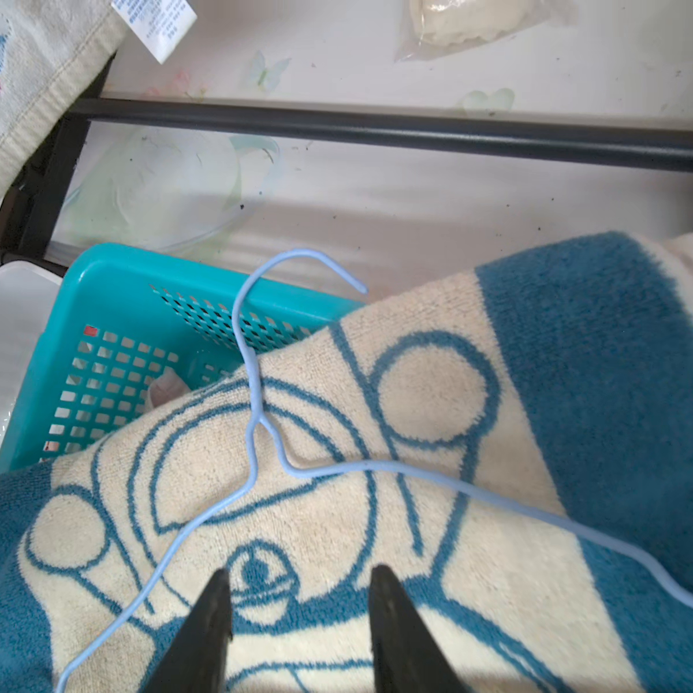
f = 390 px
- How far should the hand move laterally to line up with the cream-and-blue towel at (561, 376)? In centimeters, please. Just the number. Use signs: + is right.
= 8.3
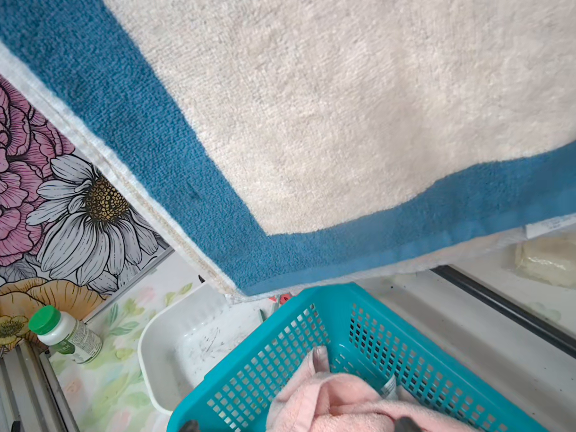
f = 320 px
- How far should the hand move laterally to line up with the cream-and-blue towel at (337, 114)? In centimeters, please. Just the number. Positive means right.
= 2.3
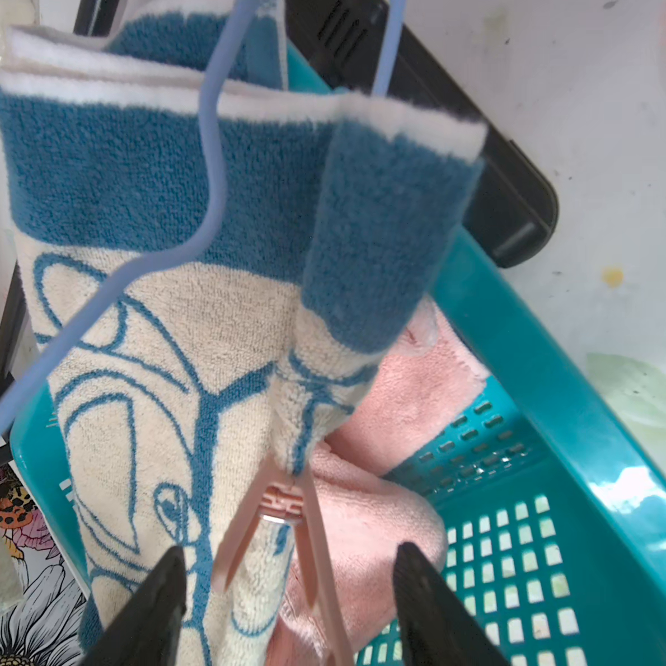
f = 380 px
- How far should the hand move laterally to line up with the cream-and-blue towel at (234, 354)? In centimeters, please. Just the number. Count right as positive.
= -2.3
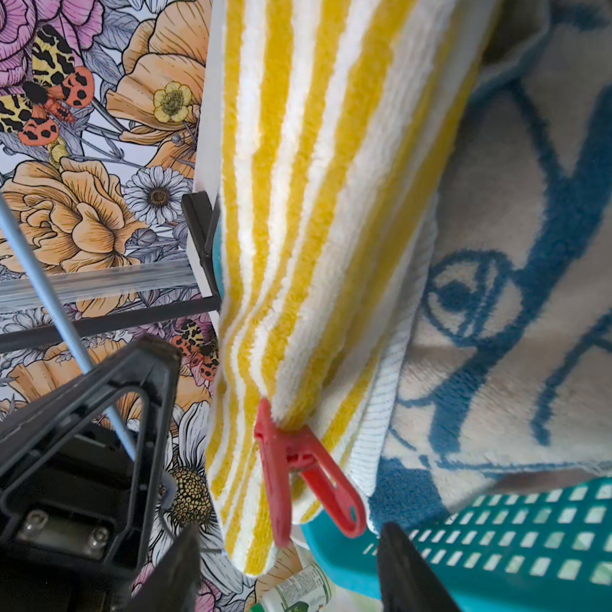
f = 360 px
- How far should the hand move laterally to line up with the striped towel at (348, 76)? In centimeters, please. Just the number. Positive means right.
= 1.3
